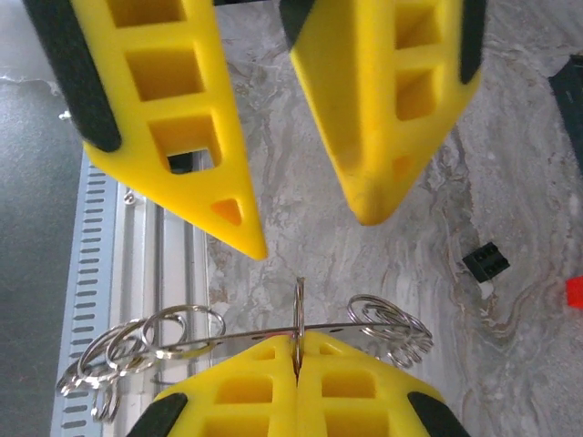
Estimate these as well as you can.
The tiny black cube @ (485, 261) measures 1.4 inches across.
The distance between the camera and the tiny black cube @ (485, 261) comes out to 14.7 inches.
